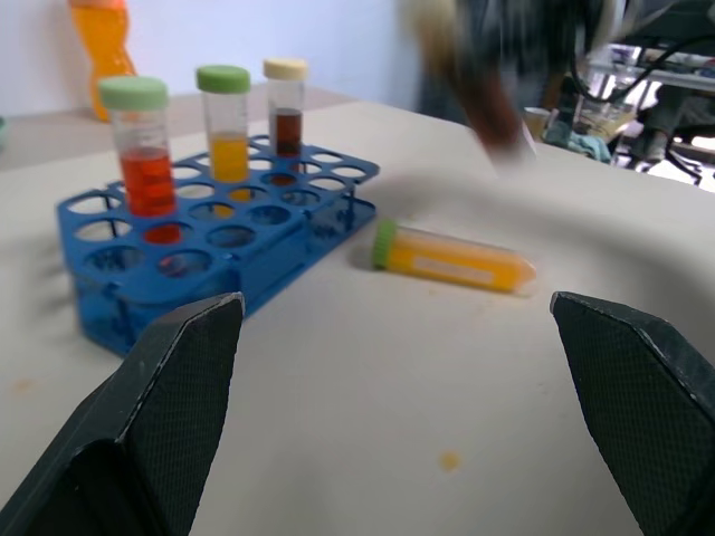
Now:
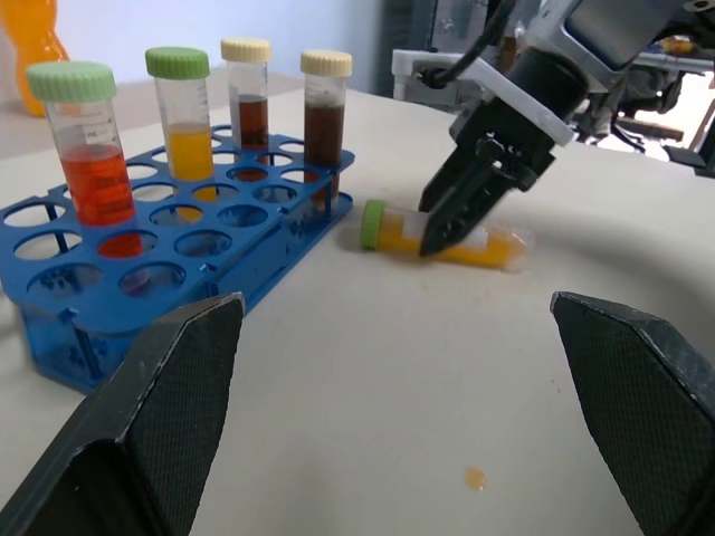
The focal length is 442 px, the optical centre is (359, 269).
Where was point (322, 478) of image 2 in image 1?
[312, 444]
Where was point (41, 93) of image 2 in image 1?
[108, 102]
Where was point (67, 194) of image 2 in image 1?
[122, 188]
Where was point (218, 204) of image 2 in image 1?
[248, 204]
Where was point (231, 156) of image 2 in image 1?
[267, 163]
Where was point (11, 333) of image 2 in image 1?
[66, 302]
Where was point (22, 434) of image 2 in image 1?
[69, 384]
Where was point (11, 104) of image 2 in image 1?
[84, 110]
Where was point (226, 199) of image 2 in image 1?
[256, 200]
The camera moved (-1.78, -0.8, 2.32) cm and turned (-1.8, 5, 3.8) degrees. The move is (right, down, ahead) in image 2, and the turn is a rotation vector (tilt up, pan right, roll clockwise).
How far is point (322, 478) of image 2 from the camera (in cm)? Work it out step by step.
In image 1: (312, 444)
Lens distortion: small
Without the rotation = (312, 444) rotated by (1.8, -5, -3.8) degrees = (285, 434)
Shift in y = 434 - 478 = -44 px
Pixels from centre = 434 - 269 = 165 px
Depth = (focal length × move down - pixels from centre × move ahead) / shift = (442 × (-0.8) - 165 × 2.32) / (-44) = (-353.6 - 382.8) / (-44) = -736.4 / (-44) = 16.7 cm
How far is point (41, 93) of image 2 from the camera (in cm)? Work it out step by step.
In image 1: (108, 102)
Lens distortion: small
Without the rotation = (108, 102) rotated by (1.8, -5, -3.8) degrees = (39, 95)
Shift in x = 39 - 41 = -2 px, too small to triangulate
Estimated depth ≈ 18.6 cm
